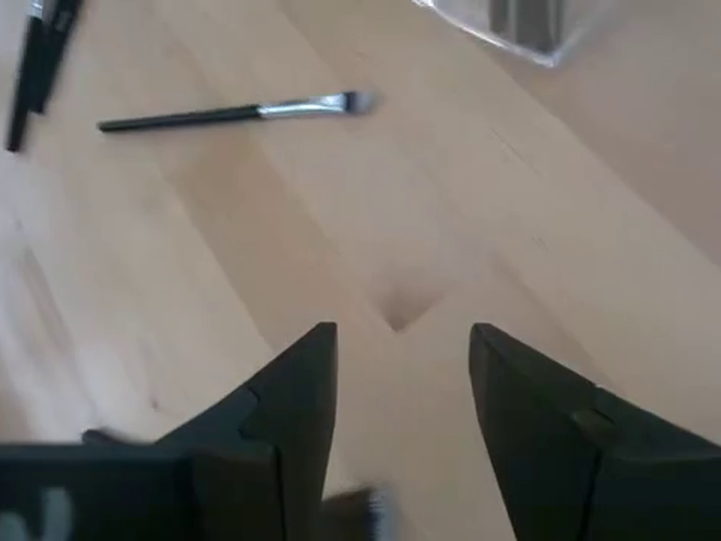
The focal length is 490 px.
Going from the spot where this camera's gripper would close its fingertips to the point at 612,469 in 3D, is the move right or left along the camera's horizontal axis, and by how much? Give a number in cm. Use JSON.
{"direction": "right", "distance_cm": 1.8}

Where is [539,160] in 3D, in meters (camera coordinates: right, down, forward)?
(0.063, -0.039, 0.171)

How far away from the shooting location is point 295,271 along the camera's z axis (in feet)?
0.658

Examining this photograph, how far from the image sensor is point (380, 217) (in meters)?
0.190

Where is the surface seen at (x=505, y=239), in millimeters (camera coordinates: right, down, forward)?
(51, -11, 171)

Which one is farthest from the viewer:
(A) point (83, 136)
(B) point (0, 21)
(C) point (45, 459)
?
(B) point (0, 21)

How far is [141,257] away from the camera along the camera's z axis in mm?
235

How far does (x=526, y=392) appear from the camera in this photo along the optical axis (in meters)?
0.078

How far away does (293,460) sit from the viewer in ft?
0.215

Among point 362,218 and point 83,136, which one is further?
point 83,136

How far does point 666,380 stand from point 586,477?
10.7 centimetres

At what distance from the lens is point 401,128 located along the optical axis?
19.3 centimetres

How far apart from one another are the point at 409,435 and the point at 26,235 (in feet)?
0.791

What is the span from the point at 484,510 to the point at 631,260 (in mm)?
95

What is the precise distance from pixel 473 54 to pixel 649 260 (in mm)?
99

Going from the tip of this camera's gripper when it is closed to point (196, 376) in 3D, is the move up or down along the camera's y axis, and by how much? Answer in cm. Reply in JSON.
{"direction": "down", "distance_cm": 2.8}

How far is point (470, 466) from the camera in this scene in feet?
0.537

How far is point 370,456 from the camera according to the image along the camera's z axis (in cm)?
17.7

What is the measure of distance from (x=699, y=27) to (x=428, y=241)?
0.371 ft

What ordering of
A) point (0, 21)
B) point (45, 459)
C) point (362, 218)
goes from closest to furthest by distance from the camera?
point (45, 459) → point (362, 218) → point (0, 21)

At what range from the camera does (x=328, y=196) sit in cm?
20.0

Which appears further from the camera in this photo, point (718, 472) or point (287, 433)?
point (287, 433)

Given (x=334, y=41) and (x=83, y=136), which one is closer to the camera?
(x=334, y=41)

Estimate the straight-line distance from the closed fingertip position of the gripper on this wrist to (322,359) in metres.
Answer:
0.031

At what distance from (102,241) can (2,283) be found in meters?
0.079

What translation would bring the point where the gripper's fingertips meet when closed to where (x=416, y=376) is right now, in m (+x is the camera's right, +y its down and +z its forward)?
(0.009, 0.020, 0.066)

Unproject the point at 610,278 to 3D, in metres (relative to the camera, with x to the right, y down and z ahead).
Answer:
(0.081, 0.003, 0.156)
